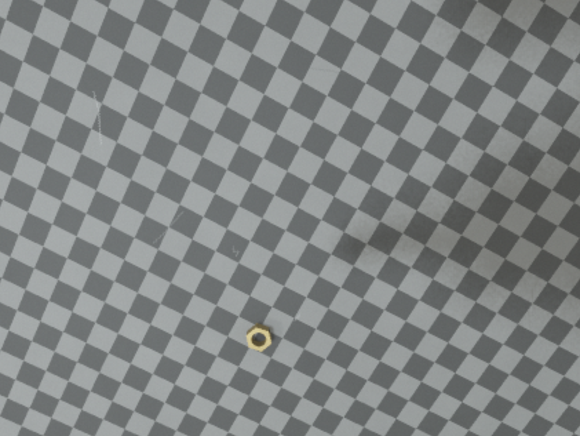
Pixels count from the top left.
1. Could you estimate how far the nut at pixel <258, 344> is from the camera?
approximately 27.9 centimeters
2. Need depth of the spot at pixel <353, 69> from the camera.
approximately 25.5 centimeters
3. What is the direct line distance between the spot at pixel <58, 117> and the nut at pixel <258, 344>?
approximately 16.0 centimeters
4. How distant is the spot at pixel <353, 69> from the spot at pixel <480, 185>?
approximately 8.9 centimeters
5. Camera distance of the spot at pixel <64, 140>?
approximately 26.0 centimeters
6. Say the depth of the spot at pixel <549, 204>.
approximately 26.8 centimeters
